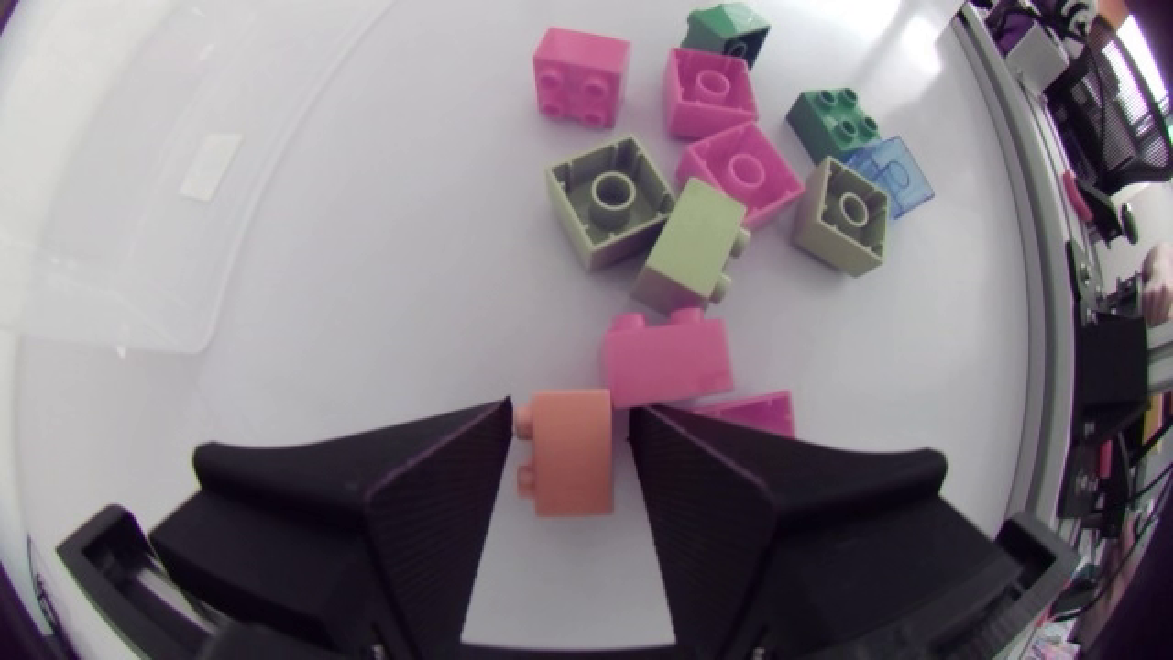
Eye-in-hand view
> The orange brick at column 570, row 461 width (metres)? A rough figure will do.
0.02 m
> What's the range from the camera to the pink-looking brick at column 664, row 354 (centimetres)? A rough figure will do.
10 cm
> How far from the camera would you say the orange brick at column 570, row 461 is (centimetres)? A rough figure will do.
10 cm
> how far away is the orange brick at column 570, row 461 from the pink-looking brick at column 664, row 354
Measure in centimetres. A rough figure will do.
3 cm
